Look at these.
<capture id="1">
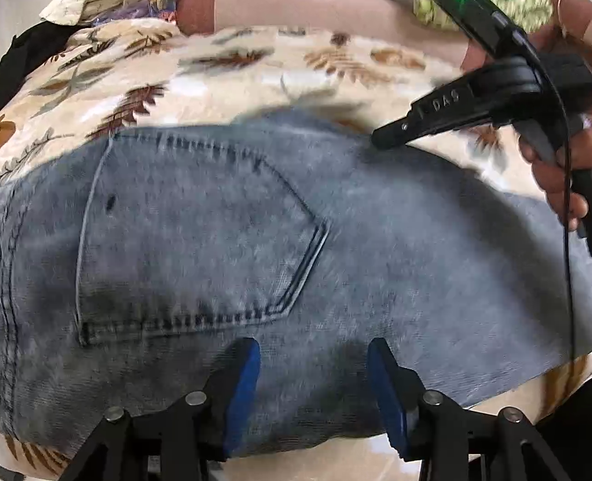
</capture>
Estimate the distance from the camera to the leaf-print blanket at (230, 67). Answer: 13.2 inches
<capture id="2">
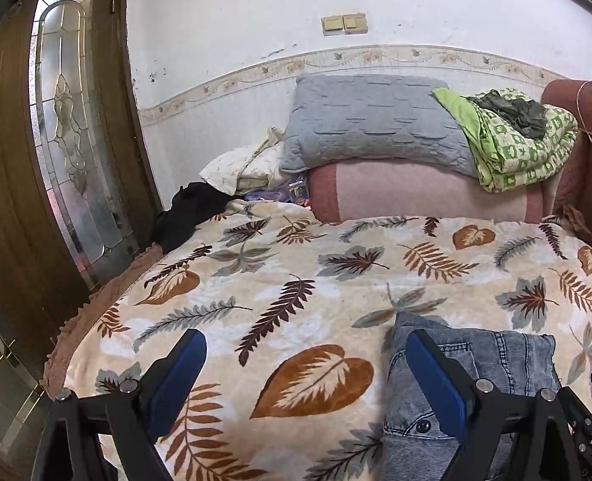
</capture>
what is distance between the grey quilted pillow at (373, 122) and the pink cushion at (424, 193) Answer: 10.2 inches
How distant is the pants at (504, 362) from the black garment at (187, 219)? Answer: 34.6 inches
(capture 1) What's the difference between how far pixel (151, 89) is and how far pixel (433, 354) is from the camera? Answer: 5.9 inches
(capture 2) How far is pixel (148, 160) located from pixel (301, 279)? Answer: 45.0 inches
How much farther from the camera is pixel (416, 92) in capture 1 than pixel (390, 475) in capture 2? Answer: 8.2 inches
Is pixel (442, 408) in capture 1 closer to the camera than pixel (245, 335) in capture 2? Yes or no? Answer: yes
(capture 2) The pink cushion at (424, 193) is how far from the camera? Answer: 27.3 inches
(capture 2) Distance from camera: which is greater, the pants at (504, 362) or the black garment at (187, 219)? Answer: the black garment
